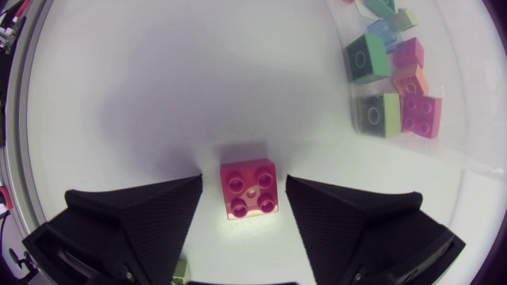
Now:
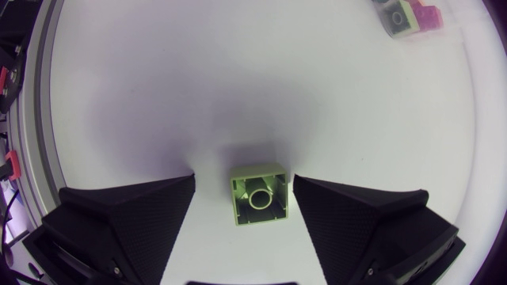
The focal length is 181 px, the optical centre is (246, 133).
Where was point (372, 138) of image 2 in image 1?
[294, 248]
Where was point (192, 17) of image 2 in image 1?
[116, 127]
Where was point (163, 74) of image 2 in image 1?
[99, 179]
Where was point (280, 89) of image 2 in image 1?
hidden
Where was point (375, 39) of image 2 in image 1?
[331, 145]
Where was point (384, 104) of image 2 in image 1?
hidden
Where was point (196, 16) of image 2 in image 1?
[119, 126]
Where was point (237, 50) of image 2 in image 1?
[152, 171]
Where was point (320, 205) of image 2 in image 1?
on the gripper
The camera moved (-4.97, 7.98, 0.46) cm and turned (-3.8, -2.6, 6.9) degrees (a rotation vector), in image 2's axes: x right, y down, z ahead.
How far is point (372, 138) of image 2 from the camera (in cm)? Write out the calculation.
In image 1: (294, 248)
Lens distortion: too large to triangulate
Estimated depth ≈ 12.6 cm
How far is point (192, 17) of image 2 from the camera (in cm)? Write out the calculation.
In image 1: (116, 127)
Lens distortion: too large to triangulate
Estimated depth ≈ 10.2 cm
